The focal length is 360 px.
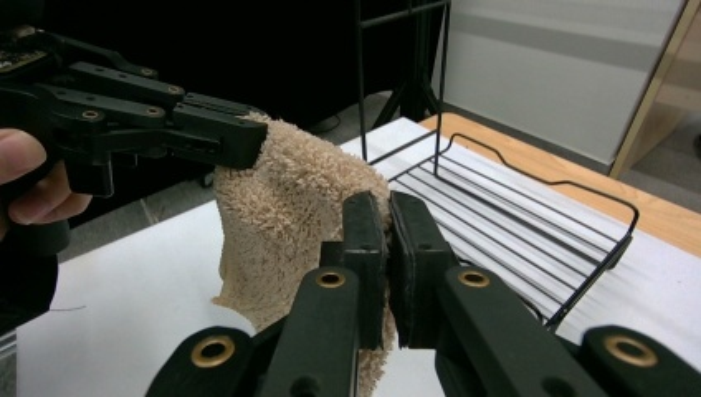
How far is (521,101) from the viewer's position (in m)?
1.43

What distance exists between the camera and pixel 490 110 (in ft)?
5.14

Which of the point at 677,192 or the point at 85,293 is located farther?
the point at 677,192

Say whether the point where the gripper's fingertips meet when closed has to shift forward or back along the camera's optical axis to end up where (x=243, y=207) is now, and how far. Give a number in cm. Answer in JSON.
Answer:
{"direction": "forward", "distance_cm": 5.6}

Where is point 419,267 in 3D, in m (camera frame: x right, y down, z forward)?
(0.015, 0.014, 0.076)

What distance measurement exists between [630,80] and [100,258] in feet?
4.66

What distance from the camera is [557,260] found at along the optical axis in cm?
31.9

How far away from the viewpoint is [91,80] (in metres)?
0.16

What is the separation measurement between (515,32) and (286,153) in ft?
4.84

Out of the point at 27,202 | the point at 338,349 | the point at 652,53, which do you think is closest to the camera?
the point at 338,349

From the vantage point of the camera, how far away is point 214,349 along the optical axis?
0.06 meters

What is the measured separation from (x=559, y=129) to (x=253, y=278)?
1.48 metres

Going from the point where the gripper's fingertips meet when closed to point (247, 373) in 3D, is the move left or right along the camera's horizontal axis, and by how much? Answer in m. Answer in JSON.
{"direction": "left", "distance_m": 0.024}

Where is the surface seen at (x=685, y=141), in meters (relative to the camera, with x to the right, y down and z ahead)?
(1.367, -0.236, 1.449)

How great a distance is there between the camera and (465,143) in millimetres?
515

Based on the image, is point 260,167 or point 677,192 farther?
point 677,192

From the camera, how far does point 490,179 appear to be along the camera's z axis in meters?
0.42

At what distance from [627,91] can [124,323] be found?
142.4 centimetres

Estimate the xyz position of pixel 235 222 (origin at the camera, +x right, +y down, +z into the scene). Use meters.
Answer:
(-0.055, 0.011, 0.174)

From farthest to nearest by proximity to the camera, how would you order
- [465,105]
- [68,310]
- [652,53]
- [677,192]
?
[465,105], [677,192], [652,53], [68,310]

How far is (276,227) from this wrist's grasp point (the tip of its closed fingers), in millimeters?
66

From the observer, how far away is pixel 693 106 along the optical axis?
104.5 centimetres

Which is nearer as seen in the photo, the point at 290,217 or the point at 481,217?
the point at 290,217

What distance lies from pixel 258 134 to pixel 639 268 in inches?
13.19

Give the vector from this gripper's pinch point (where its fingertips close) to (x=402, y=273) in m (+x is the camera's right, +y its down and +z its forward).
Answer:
(0.003, 0.009, -0.031)

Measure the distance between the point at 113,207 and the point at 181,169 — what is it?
0.29m

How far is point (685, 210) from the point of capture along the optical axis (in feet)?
1.22
